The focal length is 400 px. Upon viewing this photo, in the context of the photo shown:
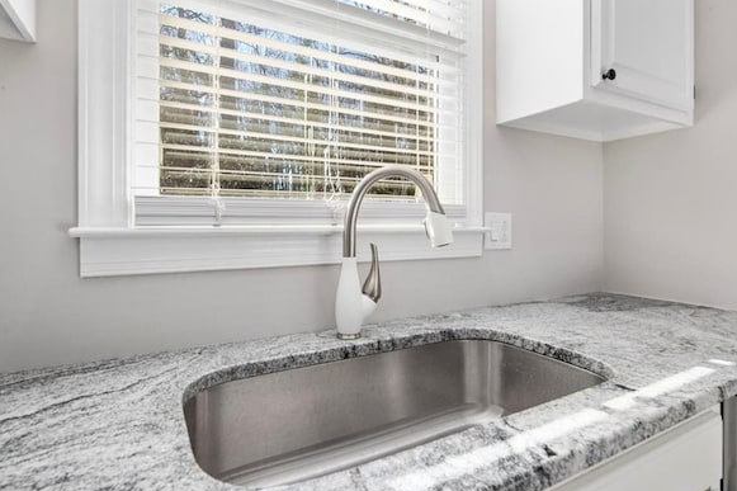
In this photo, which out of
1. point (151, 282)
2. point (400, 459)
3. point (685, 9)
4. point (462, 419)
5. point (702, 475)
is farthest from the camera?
point (685, 9)

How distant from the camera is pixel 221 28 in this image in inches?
35.3

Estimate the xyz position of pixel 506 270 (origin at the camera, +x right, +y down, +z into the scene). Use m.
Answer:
(0.46, 0.08, 1.31)

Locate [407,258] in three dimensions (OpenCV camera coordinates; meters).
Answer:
(0.11, 0.04, 1.10)

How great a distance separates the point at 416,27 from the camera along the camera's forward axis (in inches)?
44.5

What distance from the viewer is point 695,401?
0.58m

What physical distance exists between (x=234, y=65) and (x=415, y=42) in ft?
1.74

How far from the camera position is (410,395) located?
0.95 m

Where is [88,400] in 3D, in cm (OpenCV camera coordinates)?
(-42, 23, 59)

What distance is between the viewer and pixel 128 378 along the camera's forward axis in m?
0.67

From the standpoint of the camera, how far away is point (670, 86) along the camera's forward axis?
3.85 feet

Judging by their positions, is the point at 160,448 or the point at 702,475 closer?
the point at 160,448

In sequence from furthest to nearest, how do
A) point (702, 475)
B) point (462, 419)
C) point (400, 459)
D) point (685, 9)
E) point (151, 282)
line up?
point (685, 9) → point (462, 419) → point (151, 282) → point (702, 475) → point (400, 459)

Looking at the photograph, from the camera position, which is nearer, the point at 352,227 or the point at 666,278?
the point at 352,227

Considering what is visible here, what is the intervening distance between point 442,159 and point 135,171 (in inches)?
32.8

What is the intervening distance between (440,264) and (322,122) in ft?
1.71

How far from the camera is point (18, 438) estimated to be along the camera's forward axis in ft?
1.56

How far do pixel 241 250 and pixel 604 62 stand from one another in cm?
102

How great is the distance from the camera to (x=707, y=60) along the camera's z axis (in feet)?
4.17

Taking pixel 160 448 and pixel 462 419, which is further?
pixel 462 419

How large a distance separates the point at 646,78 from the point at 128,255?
1.39m

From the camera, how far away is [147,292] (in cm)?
80

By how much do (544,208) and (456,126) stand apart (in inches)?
17.9
